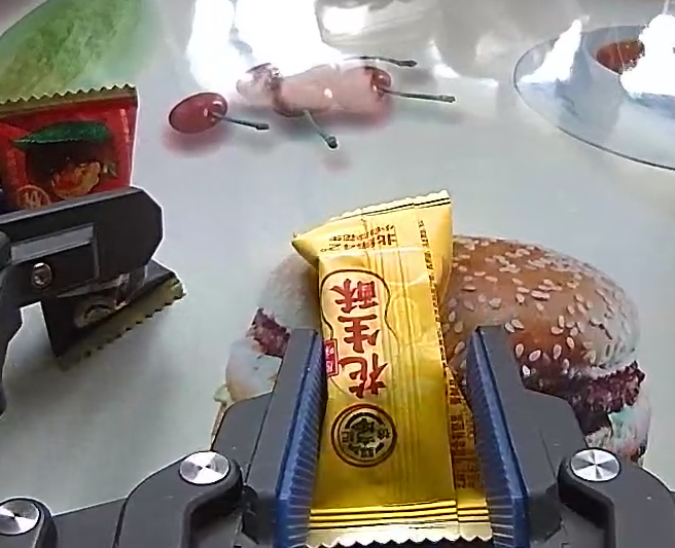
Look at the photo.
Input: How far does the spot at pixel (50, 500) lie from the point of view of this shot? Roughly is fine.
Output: 0.13 metres
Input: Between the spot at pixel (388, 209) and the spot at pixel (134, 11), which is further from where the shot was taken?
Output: the spot at pixel (134, 11)
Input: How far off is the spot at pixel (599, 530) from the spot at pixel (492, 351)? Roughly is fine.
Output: 0.04 metres
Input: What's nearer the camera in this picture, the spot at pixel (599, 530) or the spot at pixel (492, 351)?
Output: the spot at pixel (599, 530)
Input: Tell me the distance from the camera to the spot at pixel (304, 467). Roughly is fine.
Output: 0.09 metres
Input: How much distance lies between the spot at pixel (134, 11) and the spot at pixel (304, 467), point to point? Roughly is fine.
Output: 0.20 metres
